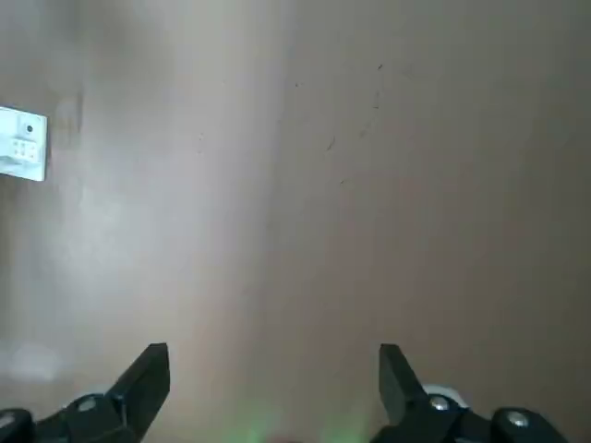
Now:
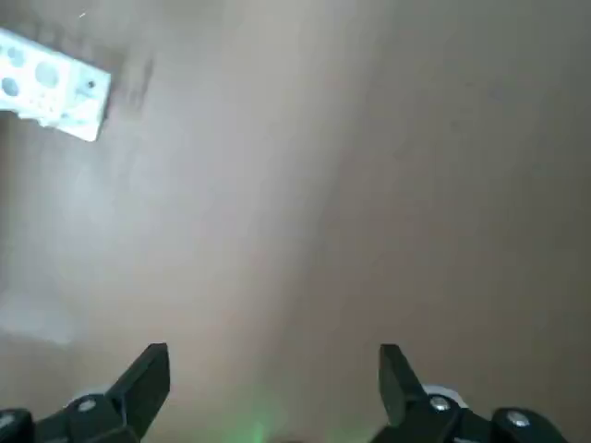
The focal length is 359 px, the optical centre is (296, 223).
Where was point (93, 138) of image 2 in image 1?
[41, 178]
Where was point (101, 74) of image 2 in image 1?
[37, 118]
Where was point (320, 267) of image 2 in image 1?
[277, 265]
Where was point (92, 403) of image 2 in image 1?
on the gripper
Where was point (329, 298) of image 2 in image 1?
[291, 294]
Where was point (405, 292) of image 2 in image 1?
[364, 276]
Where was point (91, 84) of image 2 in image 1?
[29, 128]
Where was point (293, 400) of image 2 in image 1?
[278, 400]
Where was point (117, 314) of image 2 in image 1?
[95, 341]
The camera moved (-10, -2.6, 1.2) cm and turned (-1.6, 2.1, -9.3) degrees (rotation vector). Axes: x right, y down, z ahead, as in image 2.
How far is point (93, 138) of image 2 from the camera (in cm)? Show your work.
In image 1: (41, 178)
Lens distortion: small
With the camera's turn undone = (41, 178) rotated by (1.6, -2.1, 9.3) degrees = (31, 123)
Parallax in x = 31 - 93 = -62 px
Pixels from centre = 31 - 296 = -265 px
Depth = (focal length * move right - pixels from centre * move ahead) / parallax = (359 * (-10) - (-265) * 1.2) / (-62) = (-3590 - (-318)) / (-62) = -3272 / (-62) = 52.8 cm
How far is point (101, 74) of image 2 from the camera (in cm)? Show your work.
In image 1: (37, 118)
Lens distortion: small
With the camera's turn undone = (37, 118) rotated by (1.6, -2.1, 9.3) degrees = (36, 61)
Parallax in x = 36 - 101 = -65 px
Pixels from centre = 36 - 296 = -260 px
Depth = (focal length * move right - pixels from centre * move ahead) / parallax = (359 * (-10) - (-260) * 1.2) / (-65) = (-3590 - (-312)) / (-65) = -3278 / (-65) = 50.4 cm
